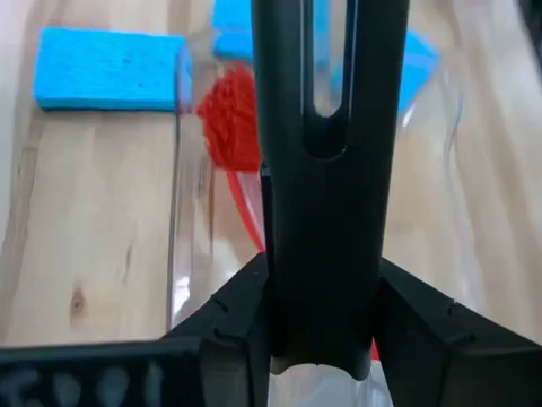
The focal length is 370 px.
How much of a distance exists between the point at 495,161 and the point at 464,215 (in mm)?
86

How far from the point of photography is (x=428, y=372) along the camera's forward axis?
6.5cm

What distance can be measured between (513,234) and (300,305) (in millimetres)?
360

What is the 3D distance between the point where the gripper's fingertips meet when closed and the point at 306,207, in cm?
4.0

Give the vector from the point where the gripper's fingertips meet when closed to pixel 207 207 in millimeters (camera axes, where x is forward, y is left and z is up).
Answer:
(187, 67, 17)

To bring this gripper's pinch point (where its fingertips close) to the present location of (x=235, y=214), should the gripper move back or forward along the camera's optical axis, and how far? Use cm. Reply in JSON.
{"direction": "forward", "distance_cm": 19.0}

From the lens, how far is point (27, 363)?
37 mm

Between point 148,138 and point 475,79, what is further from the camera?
point 475,79

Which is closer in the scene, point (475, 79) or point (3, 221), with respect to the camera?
point (3, 221)

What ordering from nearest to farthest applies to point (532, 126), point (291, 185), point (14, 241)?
point (291, 185)
point (14, 241)
point (532, 126)

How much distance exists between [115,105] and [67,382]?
0.972 ft

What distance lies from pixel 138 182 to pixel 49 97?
0.090 meters

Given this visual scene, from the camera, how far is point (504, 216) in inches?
14.14

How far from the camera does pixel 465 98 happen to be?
1.332ft

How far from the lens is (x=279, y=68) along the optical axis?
0.065 m

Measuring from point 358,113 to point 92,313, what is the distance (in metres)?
0.249

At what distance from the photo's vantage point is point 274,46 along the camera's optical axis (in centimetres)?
6.4

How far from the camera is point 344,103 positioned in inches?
2.63

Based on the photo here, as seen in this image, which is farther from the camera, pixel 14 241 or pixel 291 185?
pixel 14 241

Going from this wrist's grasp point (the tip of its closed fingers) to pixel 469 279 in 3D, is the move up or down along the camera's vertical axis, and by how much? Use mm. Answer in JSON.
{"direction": "down", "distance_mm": 50}

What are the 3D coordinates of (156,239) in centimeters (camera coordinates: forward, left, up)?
(27.9, 8.6, -2.7)

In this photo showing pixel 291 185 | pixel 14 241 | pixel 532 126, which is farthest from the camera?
pixel 532 126

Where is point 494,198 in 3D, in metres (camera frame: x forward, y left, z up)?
(0.365, -0.232, 0.005)

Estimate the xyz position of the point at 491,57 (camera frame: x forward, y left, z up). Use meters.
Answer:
(0.430, -0.271, 0.180)

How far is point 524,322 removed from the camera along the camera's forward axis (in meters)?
0.321

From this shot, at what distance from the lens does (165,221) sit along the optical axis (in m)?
0.285

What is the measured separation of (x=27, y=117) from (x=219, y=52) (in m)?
0.167
